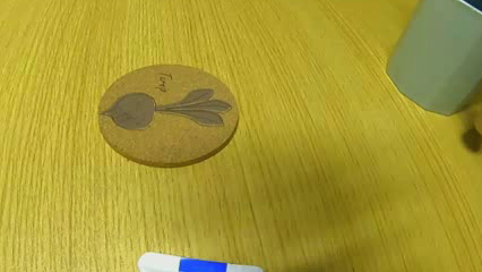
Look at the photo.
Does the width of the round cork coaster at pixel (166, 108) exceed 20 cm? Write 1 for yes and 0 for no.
0
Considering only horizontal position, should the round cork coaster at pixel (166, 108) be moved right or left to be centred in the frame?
right
